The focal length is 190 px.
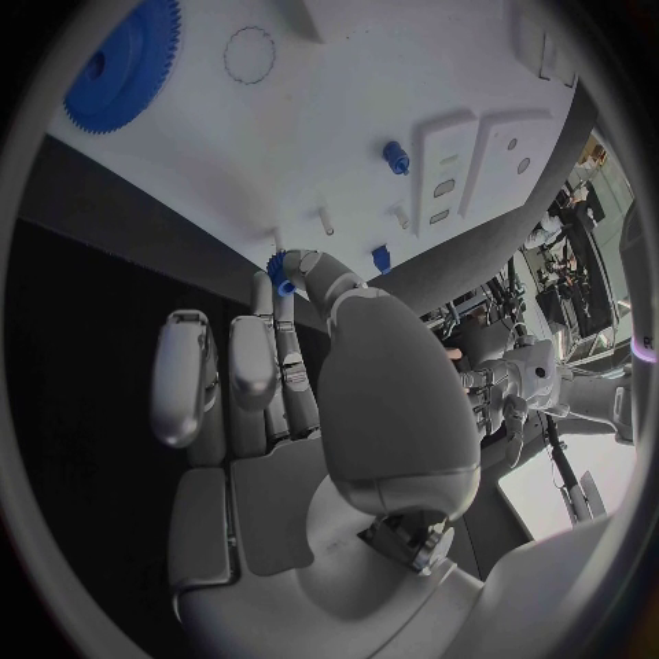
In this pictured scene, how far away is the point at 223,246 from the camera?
0.439 feet

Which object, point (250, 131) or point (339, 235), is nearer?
point (250, 131)

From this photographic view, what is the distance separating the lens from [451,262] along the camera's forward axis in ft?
1.00

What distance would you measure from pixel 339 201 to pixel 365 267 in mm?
107

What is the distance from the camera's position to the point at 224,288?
0.18m

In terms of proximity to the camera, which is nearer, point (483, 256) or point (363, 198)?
point (363, 198)

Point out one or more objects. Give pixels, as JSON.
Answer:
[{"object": "small blue gear", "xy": [280, 271]}, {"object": "large blue gear", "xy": [120, 61]}]

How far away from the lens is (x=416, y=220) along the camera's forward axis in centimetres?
16.8

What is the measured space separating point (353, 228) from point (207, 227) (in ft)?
0.41

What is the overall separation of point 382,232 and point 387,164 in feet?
0.24

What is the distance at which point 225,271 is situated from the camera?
160mm

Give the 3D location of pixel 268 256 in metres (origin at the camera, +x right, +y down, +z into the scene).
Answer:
(-0.052, -0.054, 0.159)

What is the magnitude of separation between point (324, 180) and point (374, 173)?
3.8 centimetres

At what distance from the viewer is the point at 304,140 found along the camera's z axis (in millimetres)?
85

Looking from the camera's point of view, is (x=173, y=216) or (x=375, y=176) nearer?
(x=173, y=216)

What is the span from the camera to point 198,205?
92 millimetres

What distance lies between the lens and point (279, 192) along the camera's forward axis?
0.11m

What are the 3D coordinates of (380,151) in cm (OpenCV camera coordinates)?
(3.8, -9.7, 10.1)
